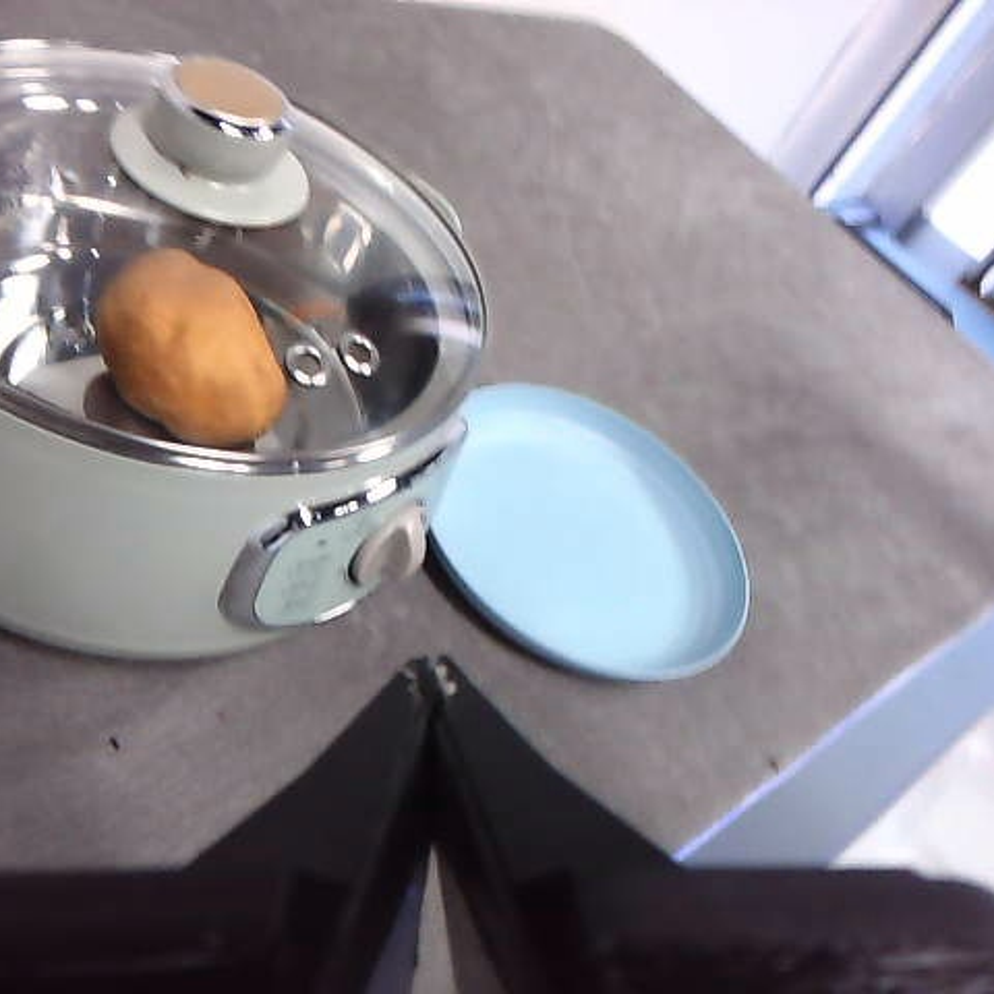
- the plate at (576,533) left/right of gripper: right
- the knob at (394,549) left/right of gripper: left
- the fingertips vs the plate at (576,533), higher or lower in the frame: lower
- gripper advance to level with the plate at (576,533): 37 centimetres
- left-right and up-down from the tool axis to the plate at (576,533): right 8 centimetres, then down 13 centimetres
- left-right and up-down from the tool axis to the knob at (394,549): left 1 centimetre, then down 7 centimetres
